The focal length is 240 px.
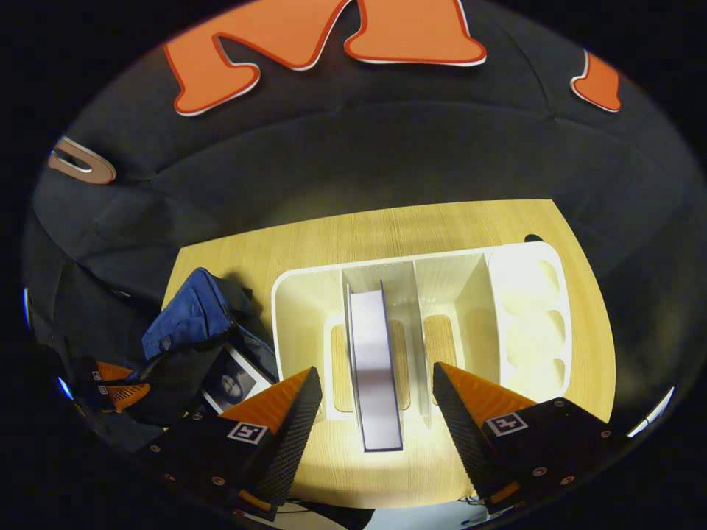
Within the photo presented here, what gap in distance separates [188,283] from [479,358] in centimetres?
52.3

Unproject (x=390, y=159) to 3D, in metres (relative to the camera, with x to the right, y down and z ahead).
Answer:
(0.057, -0.192, 0.341)

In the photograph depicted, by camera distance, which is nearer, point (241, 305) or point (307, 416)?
point (307, 416)

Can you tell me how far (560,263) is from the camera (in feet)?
0.65

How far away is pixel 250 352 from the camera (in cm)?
35.1

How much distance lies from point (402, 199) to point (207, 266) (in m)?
0.54

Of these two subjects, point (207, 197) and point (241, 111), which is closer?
point (241, 111)

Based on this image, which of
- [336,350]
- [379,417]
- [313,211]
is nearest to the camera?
[379,417]

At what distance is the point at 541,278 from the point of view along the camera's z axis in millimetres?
209

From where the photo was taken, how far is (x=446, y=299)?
0.35m

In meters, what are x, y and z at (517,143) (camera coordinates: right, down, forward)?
(0.256, -0.226, 0.263)

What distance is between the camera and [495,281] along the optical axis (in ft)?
0.70

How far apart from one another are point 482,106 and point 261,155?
1.064ft

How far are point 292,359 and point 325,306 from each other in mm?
109

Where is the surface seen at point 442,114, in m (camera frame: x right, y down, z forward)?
(0.114, -0.228, 0.238)

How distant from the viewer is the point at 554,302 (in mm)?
192

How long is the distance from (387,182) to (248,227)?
35.4 cm

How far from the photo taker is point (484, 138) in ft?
0.89

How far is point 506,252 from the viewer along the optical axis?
0.715 feet

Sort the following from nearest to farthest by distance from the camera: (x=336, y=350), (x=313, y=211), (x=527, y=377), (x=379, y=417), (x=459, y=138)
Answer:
(x=379, y=417)
(x=527, y=377)
(x=459, y=138)
(x=336, y=350)
(x=313, y=211)

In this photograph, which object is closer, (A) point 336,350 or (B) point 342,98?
(B) point 342,98

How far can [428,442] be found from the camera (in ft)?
0.89
